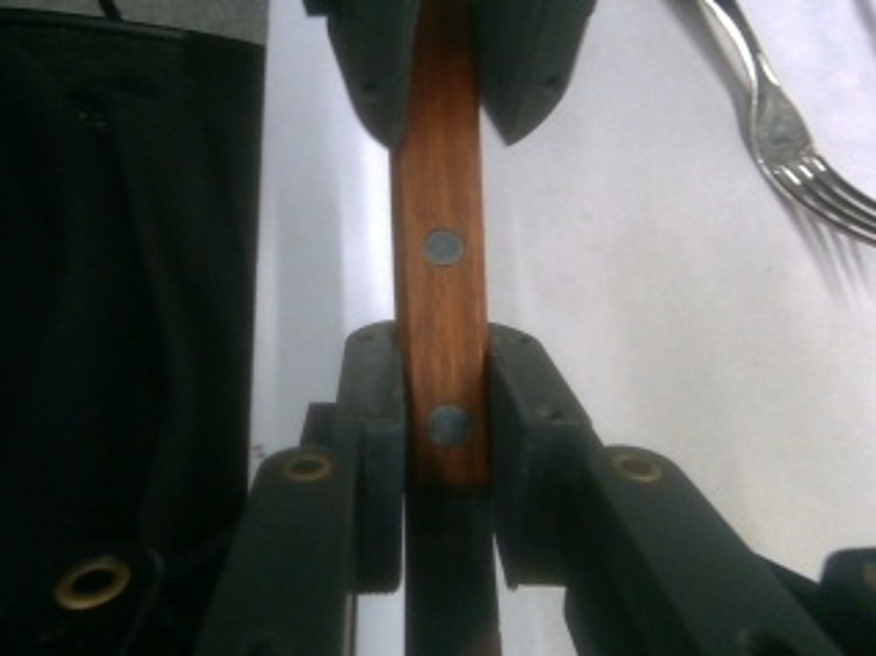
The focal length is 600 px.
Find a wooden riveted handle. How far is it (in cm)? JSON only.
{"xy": [439, 285], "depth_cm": 8.5}
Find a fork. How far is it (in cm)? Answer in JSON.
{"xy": [808, 183], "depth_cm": 18.0}
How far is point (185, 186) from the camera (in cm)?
20.1
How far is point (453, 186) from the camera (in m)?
0.084
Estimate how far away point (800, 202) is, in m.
0.178
